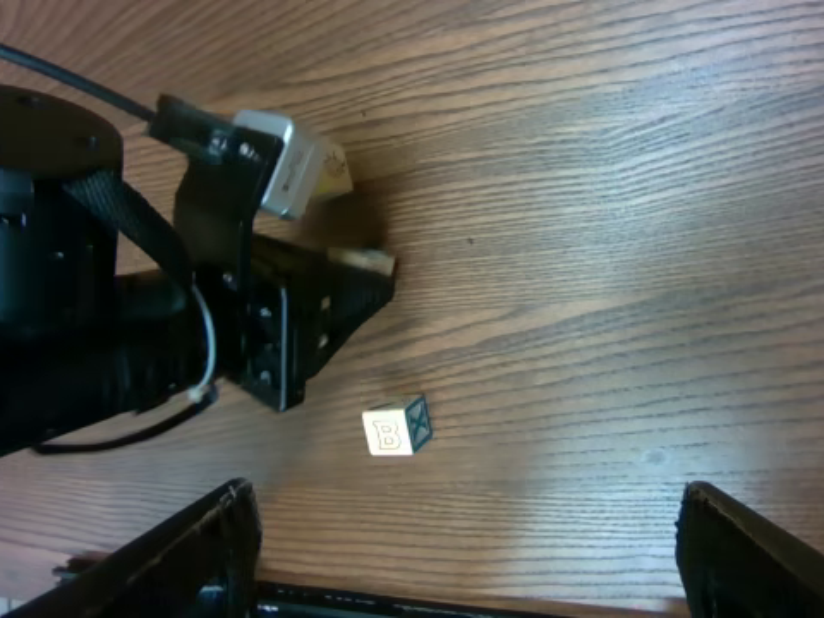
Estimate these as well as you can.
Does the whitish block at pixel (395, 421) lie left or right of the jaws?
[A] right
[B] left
B
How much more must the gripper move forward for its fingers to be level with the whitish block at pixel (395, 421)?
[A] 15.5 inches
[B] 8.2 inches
B
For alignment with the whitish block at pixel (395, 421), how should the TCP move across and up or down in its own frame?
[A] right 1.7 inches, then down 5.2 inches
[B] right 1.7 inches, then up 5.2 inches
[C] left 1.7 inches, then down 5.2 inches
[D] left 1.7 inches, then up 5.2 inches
C
